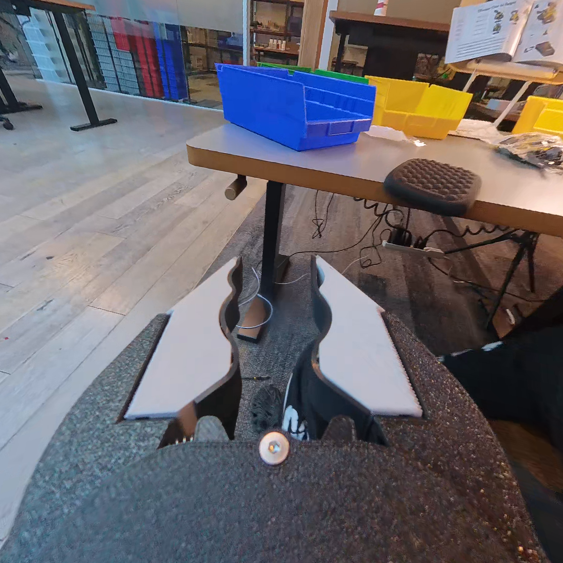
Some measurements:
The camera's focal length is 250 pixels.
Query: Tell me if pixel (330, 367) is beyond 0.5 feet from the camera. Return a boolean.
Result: false
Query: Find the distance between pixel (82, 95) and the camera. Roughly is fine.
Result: 9 feet
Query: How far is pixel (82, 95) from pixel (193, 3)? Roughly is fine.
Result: 7 feet
